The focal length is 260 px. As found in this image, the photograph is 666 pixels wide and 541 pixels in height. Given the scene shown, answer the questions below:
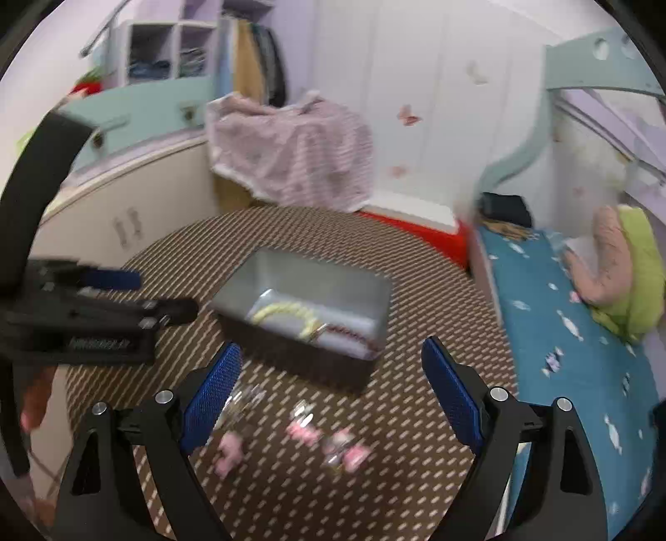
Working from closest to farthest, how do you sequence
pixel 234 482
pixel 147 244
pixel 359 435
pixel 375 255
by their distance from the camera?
pixel 234 482 < pixel 359 435 < pixel 375 255 < pixel 147 244

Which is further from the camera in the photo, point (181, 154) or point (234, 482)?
point (181, 154)

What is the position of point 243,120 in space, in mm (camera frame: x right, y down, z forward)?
(-335, -614, 839)

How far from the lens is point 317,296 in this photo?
28.2 cm

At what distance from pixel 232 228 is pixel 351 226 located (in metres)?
0.21

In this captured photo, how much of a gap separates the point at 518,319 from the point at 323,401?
2.654 feet

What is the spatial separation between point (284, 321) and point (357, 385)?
0.11 m

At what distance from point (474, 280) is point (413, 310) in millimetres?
1001

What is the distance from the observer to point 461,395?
70mm

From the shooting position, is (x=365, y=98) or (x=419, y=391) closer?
(x=419, y=391)

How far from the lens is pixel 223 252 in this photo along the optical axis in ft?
1.21

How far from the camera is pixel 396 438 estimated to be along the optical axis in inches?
7.16

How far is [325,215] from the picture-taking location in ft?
1.58

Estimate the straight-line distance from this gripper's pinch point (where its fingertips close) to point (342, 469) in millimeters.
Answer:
119

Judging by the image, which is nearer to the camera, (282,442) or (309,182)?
(282,442)

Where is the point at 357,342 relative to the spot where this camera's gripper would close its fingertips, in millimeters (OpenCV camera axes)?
(28, 30, 127)

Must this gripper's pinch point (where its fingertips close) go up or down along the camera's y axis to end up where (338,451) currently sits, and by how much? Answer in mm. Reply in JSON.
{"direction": "down", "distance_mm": 102}

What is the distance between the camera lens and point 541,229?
1262 mm

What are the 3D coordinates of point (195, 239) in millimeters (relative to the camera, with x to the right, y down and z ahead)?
(-226, -64, 395)

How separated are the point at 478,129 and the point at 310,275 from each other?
1.49m

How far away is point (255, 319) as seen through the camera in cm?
27.1

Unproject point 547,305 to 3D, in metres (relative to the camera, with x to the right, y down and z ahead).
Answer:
(0.882, 0.115, 0.753)

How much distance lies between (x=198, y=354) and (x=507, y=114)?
1.71 m

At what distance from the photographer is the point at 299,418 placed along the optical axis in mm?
194

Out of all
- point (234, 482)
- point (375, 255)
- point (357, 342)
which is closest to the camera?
point (234, 482)

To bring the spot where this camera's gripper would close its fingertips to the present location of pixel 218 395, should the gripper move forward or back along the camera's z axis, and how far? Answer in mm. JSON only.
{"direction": "back", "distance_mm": 44}

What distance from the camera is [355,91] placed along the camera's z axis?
1231mm
